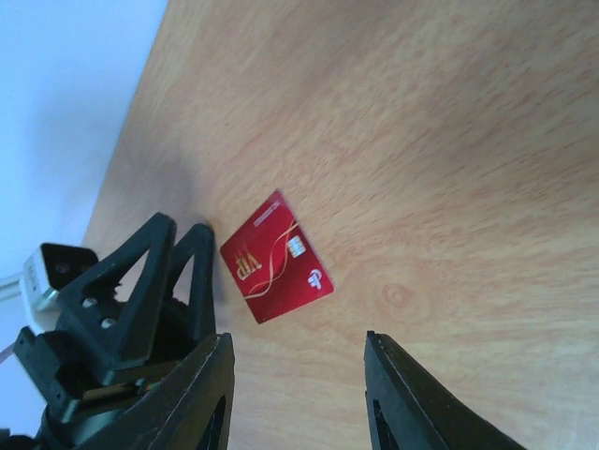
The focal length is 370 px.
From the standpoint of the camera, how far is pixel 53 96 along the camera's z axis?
23.4cm

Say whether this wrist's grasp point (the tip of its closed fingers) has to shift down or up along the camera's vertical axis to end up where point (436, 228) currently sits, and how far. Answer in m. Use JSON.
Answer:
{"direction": "up", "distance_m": 0.032}

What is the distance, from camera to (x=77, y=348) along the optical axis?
19.0 cm

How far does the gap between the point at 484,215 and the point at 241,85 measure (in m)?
0.119

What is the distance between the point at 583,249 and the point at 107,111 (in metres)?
0.299

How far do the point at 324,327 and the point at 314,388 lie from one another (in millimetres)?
50

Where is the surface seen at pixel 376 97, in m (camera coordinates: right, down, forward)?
(0.026, -0.041, 0.121)

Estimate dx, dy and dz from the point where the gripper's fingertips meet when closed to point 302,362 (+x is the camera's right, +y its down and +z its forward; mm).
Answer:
(3, 46, 114)

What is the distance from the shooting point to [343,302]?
16.6 centimetres

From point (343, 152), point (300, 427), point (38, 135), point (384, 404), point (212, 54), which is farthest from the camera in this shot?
point (38, 135)

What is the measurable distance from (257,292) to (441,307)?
0.120 metres

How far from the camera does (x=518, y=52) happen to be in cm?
8.9

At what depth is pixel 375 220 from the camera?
13.8cm

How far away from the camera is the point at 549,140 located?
3.52 inches

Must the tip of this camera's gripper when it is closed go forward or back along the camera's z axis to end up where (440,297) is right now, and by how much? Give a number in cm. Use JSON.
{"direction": "forward", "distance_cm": 3.2}

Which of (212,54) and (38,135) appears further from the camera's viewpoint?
(38,135)

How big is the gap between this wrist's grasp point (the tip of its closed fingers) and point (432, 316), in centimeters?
6.1

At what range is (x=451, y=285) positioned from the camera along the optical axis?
0.403 ft

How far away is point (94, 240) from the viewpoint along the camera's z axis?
53.3 cm

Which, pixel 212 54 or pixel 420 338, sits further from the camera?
pixel 212 54

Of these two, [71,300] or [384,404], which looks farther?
[71,300]

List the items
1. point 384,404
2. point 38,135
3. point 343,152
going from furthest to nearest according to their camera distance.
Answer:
1. point 38,135
2. point 343,152
3. point 384,404

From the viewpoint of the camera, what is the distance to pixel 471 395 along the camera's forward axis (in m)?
0.131

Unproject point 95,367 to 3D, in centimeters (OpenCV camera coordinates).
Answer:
(-10.1, 7.3, 18.3)

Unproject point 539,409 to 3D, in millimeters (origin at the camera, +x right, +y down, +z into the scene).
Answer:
(76, 58, 113)

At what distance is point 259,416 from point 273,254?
0.160m

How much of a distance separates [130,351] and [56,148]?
0.655ft
